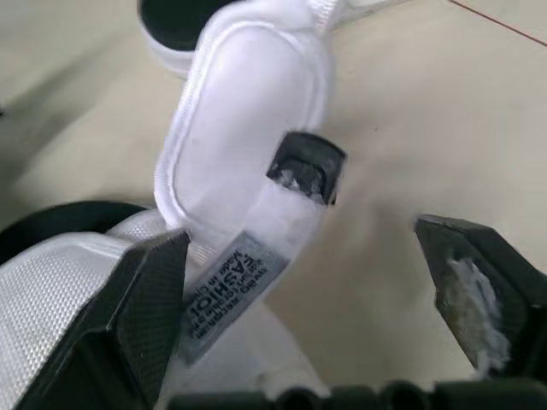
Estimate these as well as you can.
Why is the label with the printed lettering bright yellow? The label isn't yellow; it's grey with pale lettering.
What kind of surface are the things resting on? A plain beige surface
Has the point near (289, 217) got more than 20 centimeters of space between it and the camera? no
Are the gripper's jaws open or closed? Open
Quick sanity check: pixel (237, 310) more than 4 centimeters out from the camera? yes
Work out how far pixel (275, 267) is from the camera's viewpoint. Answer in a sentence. The camera sees pixel (275, 267) at a depth of 8.3 centimeters.
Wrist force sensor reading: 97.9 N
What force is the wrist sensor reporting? The wrist sensor is reporting a force of 97.9 N.
